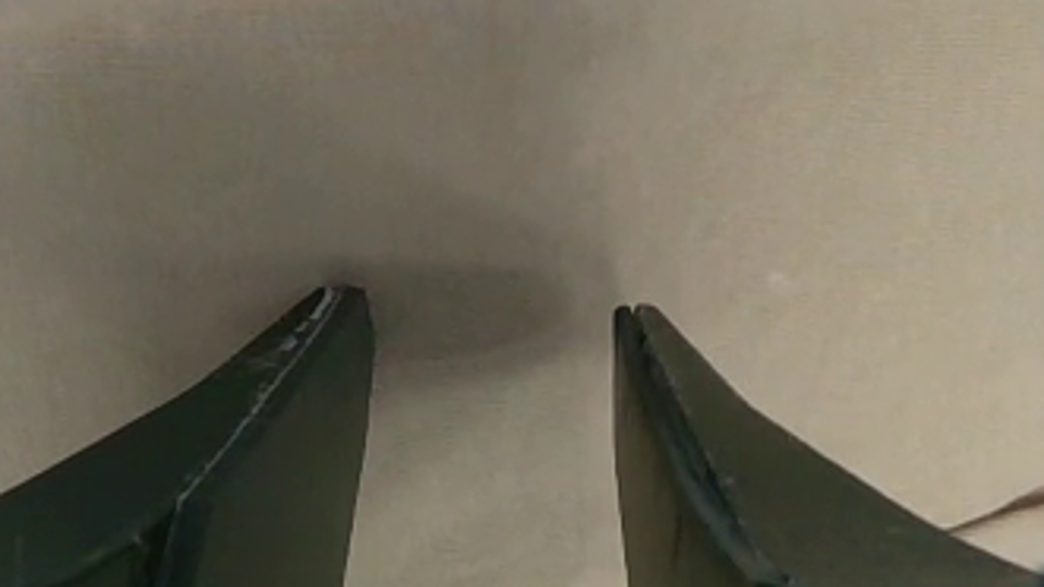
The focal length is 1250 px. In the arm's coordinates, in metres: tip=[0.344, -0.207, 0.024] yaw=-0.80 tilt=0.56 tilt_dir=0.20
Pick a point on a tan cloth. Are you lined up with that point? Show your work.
Tan cloth: pixel (944, 108)
Spot straight below the gripper: (468, 298)
Gap right in the image ≈ 0.066 m
Gap up in the image ≈ 0.018 m
Image right, in the arm's axes = (cos(yaw), sin(yaw)) = (cos(-0.80), sin(-0.80)) = (0.697, -0.717)
Image up, in the arm's axes = (-sin(yaw), cos(yaw)) = (0.717, 0.697)
Move = gap right · image right + gap up · image up = 0.066 · (0.697, -0.717) + 0.018 · (0.717, 0.697) = (0.059, -0.035) m
Goal = tip + move = (0.344, -0.207) + (0.059, -0.035) = (0.403, -0.242) m
Distance to move = √(0.059² + (-0.035)²) = 0.069 m
Lined up (within 0.02 m)? 0.069 ≥ 0.02, so no
